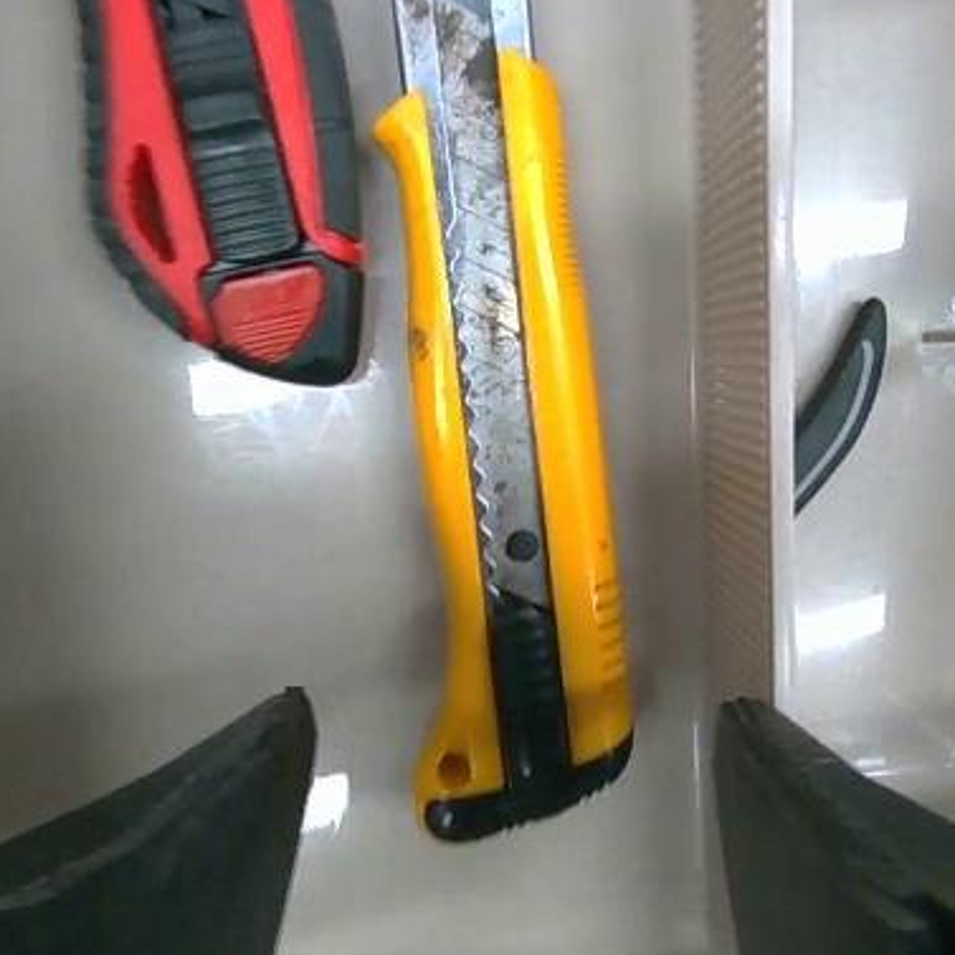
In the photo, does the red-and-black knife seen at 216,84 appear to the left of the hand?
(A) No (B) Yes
(B) Yes
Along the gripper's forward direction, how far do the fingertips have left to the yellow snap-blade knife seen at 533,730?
1.0cm
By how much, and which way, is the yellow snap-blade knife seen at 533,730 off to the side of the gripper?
right 0.1cm
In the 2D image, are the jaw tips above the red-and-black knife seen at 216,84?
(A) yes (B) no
(B) no
